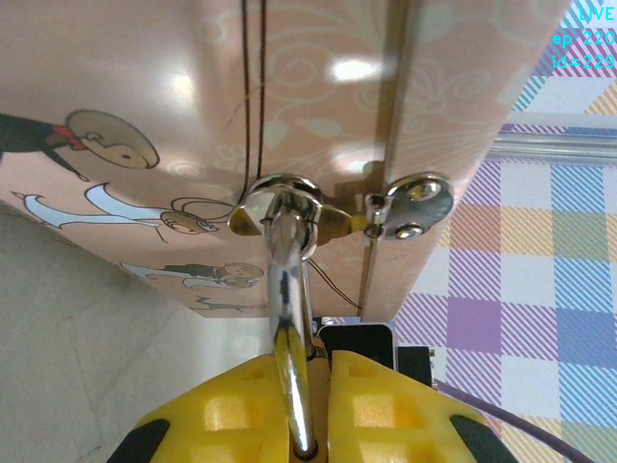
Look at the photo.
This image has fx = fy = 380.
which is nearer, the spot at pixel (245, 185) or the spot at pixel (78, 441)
the spot at pixel (245, 185)

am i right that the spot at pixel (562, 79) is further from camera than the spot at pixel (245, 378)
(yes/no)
yes

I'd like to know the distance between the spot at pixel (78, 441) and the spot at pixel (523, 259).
71.3 cm

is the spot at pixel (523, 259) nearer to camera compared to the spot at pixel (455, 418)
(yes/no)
no

